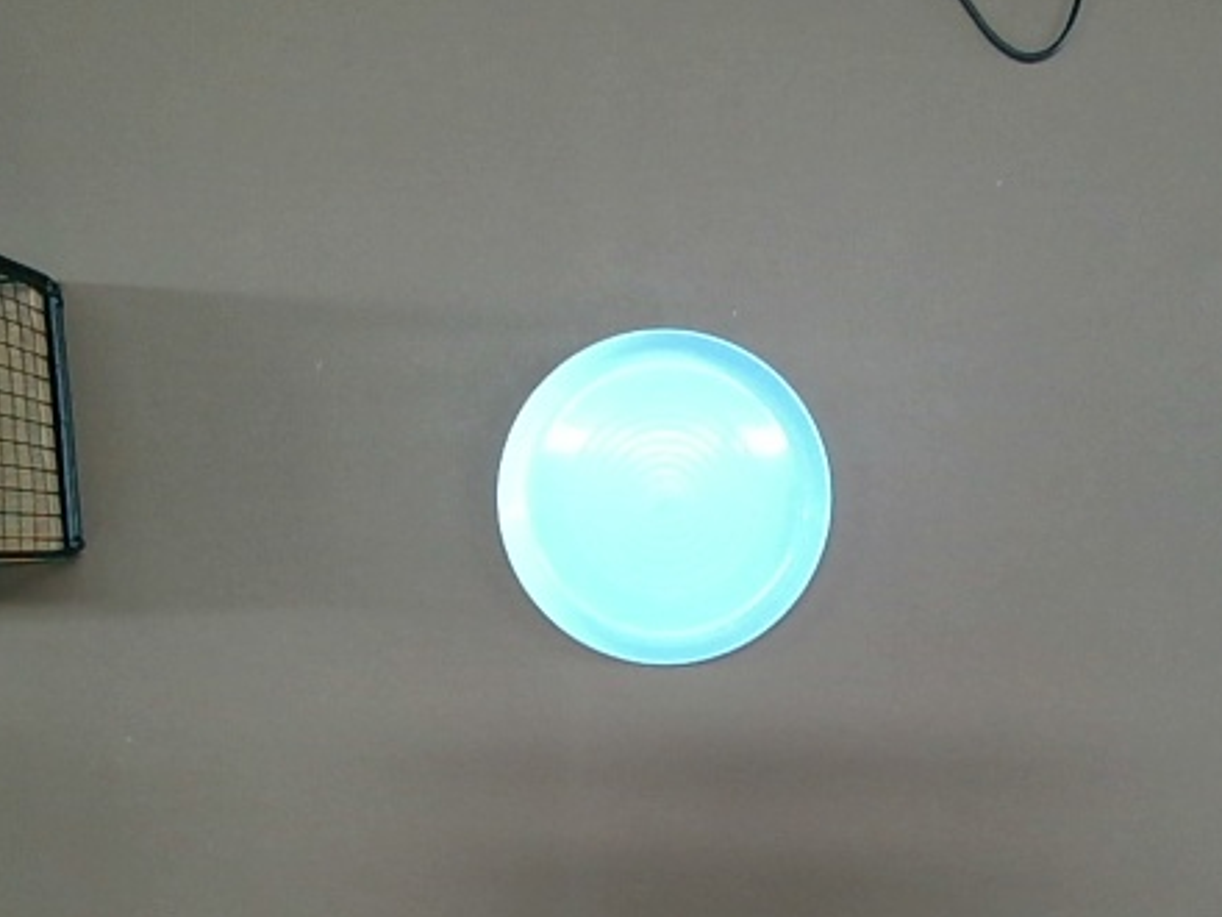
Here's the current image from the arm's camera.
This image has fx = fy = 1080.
- I'm curious how wide the pale blue plate is. (Unit: cm) Roughly is fine.
- 18 cm
